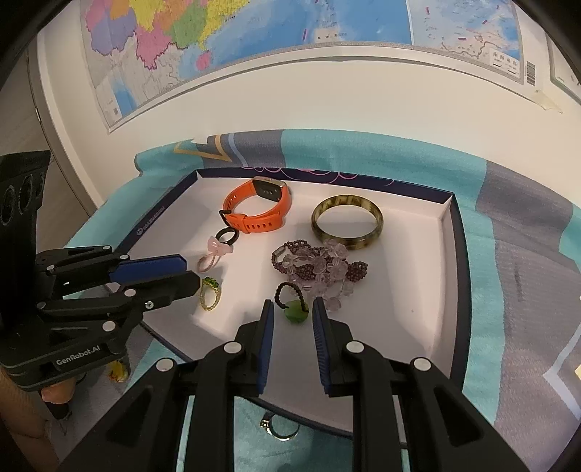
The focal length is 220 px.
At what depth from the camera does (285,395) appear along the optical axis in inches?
4.27

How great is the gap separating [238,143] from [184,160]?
146 mm

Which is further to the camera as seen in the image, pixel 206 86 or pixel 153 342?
pixel 206 86

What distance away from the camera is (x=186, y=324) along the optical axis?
15.0 cm

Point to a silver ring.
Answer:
[279, 426]

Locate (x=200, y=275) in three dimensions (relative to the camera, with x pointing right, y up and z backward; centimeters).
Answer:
(-7.6, -2.1, -17.7)

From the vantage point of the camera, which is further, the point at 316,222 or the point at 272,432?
the point at 316,222

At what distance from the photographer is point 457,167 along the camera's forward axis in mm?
179

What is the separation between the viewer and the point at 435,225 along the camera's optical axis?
0.552ft

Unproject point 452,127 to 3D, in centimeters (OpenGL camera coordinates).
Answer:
(17.5, 13.4, -16.7)

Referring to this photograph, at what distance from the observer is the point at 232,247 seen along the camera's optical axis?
19.2 cm

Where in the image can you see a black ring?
(228,236)

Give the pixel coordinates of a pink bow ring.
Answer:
[214, 254]

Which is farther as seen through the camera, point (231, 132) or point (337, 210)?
point (231, 132)

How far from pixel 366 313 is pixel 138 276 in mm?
157

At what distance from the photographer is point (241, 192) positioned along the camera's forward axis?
22.9 cm

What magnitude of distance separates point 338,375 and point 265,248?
0.130 metres

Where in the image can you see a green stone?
[292,308]

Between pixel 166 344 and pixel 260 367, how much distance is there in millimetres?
76

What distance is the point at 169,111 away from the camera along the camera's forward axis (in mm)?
317

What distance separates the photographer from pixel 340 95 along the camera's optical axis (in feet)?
0.671
